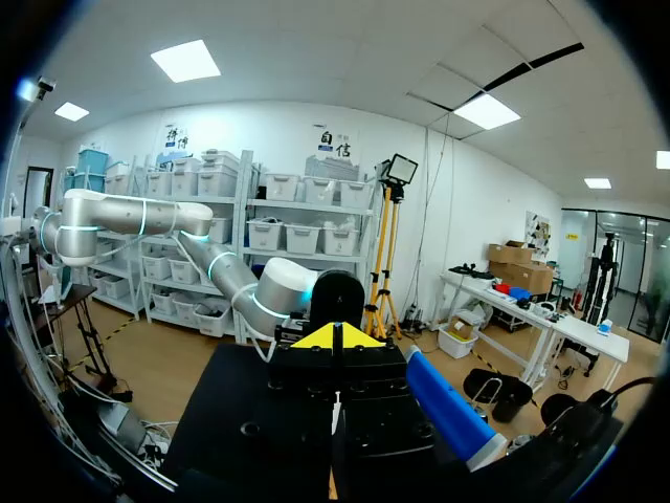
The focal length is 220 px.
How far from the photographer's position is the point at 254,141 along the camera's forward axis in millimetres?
2150

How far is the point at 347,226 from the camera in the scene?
5.659 feet

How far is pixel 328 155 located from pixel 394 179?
3.169 feet

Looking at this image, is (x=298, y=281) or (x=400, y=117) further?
(x=400, y=117)

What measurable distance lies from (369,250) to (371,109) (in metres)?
1.69

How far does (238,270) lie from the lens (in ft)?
1.56

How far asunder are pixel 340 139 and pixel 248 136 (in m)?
1.05

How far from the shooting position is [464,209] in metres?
2.73

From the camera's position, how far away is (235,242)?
1.76 m

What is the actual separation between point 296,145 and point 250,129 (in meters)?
0.59

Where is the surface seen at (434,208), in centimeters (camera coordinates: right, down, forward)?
(122.5, -47.6, 263.3)

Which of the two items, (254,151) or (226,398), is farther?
(254,151)

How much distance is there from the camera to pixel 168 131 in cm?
189.0

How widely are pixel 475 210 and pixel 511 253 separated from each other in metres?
0.87

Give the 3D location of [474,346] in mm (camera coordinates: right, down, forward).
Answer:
(1611, 1208, 2074)

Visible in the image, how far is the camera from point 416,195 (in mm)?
2562

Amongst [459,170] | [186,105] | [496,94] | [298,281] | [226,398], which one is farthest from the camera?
[459,170]

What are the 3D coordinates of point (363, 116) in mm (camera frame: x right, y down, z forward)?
(289, -1535, 2325)

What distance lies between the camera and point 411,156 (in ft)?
8.18

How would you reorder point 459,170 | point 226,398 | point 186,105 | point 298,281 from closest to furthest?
point 298,281 → point 226,398 → point 186,105 → point 459,170

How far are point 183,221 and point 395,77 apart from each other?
2019mm

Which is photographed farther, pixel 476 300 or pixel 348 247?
pixel 476 300

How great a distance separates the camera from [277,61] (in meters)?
1.39
